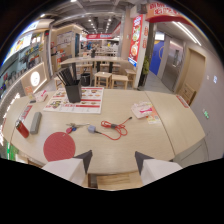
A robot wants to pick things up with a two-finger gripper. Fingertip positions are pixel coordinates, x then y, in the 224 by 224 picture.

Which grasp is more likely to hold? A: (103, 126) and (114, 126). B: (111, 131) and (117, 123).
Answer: B

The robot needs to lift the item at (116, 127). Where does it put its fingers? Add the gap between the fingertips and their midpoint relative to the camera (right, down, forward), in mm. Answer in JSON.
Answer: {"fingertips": [[109, 131], [115, 122]], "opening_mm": 63, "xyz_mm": [3, 71, 420]}

